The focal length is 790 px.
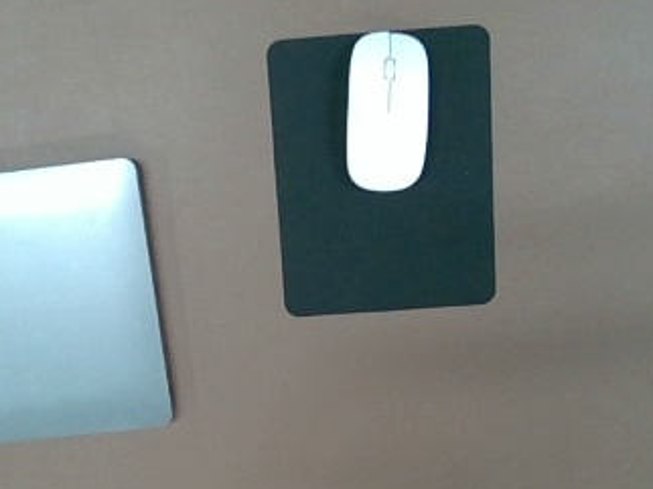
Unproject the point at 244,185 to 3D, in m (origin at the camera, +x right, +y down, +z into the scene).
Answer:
(-0.063, -0.044, 0.607)

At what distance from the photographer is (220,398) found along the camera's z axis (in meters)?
0.625

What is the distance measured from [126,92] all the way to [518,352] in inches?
14.36

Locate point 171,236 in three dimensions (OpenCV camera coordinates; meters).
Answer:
(-0.121, -0.006, 0.608)

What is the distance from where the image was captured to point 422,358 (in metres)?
0.628

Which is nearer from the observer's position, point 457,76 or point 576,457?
point 457,76

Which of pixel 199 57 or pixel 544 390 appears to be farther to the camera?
pixel 544 390

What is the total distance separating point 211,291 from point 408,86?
0.213 meters

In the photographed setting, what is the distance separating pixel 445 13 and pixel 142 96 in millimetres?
232

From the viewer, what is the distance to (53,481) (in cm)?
62.7

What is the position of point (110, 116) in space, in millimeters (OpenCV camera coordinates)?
(-164, -96, 597)

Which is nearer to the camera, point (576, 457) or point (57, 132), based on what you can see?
point (57, 132)

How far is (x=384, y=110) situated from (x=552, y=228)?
163 millimetres

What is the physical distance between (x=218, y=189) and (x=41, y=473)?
0.278 metres

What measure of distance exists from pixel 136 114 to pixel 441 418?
0.338 metres

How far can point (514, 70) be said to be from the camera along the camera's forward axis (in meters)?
0.606

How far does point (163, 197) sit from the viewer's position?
60.5cm

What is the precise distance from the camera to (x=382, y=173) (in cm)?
58.8

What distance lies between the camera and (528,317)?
2.060 feet

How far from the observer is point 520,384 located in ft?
2.080

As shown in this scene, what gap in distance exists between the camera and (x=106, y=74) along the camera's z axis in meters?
0.593
